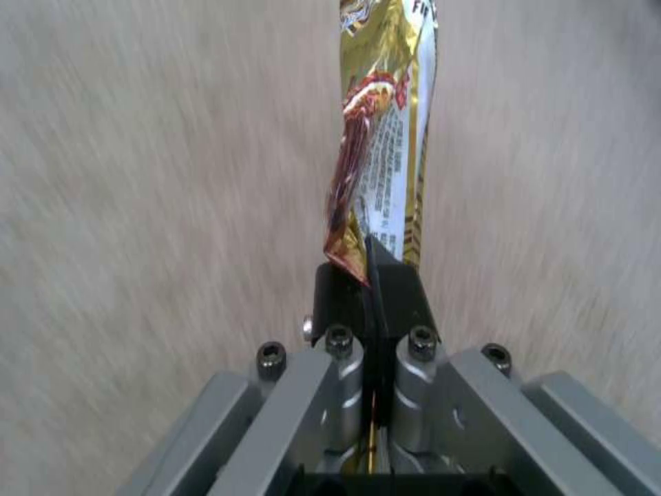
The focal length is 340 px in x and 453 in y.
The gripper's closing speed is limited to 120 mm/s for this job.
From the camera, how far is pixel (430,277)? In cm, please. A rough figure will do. 17
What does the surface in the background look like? It looks like a plain beige or greyish-brown surface, possibly carpet.
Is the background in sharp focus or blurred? The background looks blurred, with soft streaks across it.
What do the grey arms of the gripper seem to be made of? Metal or hard plastic
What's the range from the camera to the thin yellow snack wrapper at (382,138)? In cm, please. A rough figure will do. 13
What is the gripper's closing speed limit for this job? The closing speed limit is 120 mm/s.
